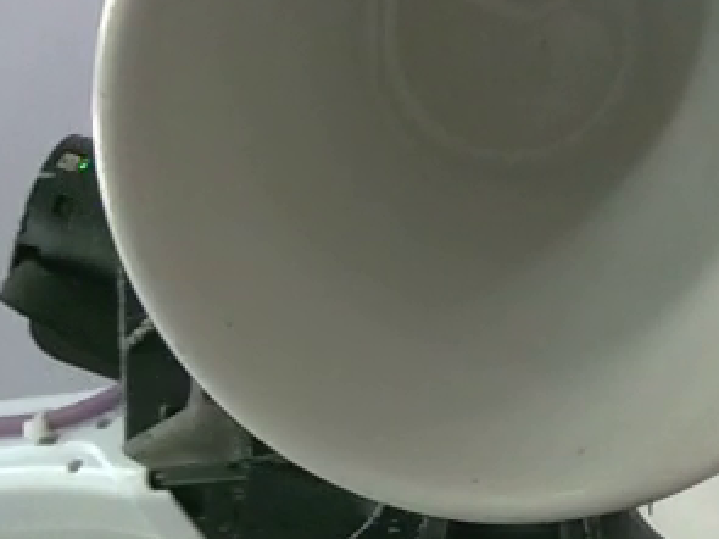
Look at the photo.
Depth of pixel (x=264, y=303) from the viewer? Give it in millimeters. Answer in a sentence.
From the viewpoint of this photo, pixel (x=264, y=303) is 104 millimeters away.
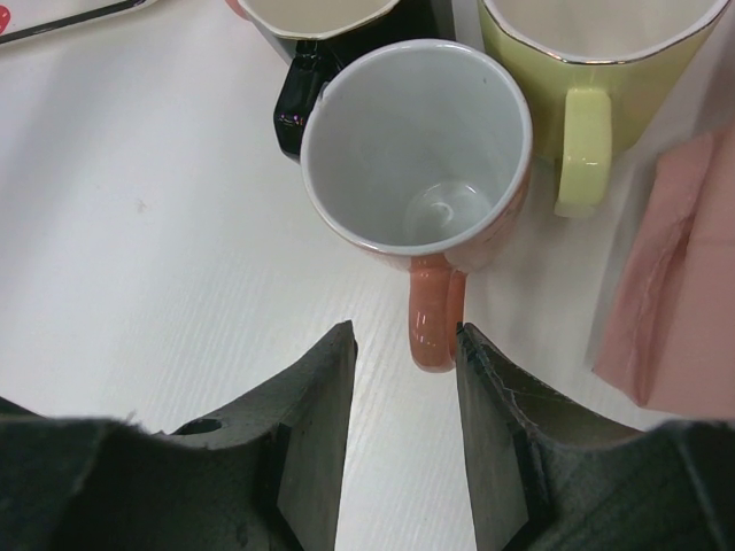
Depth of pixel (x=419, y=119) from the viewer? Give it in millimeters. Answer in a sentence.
From the viewpoint of this photo, pixel (x=419, y=119) is 211 millimeters away.
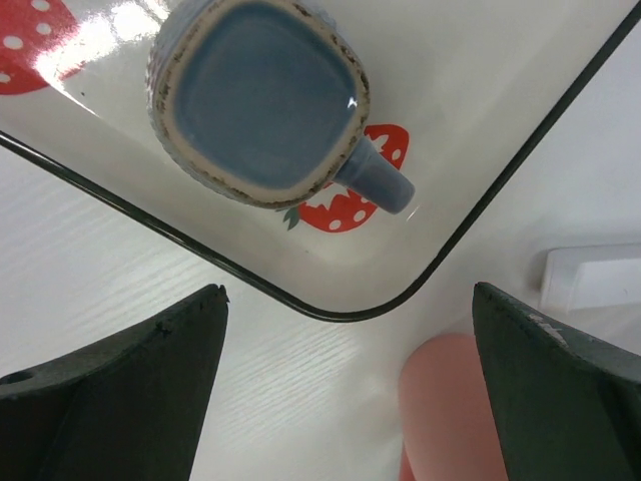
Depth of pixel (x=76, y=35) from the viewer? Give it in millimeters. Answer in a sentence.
From the viewpoint of this photo, pixel (x=76, y=35) is 159 millimeters away.
